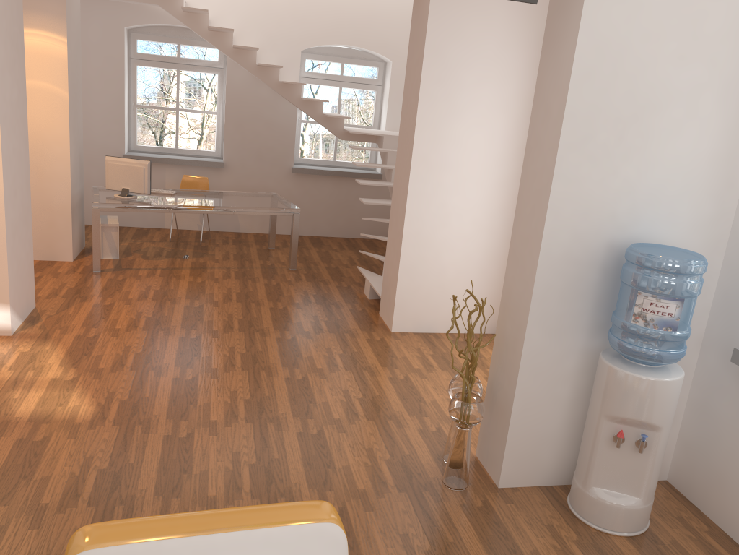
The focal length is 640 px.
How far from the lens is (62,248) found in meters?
7.04

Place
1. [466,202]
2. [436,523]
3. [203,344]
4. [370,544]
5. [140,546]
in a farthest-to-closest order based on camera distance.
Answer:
[466,202] > [203,344] > [436,523] > [370,544] > [140,546]

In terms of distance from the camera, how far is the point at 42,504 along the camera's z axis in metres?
3.14

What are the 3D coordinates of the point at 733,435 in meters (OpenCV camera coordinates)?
(1.96, 0.85, 3.44)

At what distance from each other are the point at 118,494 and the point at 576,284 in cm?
261

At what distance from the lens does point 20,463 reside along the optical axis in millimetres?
3436

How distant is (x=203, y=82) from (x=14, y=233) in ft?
20.7

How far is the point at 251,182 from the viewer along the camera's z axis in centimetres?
918

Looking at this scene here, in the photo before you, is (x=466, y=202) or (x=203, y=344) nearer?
(x=203, y=344)

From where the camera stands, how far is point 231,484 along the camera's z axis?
3446 millimetres

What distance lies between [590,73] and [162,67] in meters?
7.19

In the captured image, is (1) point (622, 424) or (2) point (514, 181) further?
(2) point (514, 181)

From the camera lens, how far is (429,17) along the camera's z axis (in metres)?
5.22

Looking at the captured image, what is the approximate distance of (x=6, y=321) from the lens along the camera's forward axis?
16.4ft

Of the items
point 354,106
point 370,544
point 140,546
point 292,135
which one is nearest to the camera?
point 140,546

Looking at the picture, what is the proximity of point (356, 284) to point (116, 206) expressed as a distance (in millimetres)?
2714

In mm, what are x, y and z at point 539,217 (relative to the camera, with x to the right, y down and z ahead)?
(879, -312, 3310)

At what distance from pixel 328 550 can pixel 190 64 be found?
8.06 metres

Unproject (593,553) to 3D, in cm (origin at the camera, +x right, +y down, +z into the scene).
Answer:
(112, 138, 319)

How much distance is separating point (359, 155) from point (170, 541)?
9.97 metres

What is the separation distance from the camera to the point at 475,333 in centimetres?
615

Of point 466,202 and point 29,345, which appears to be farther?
point 466,202

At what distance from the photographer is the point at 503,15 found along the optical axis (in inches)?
210
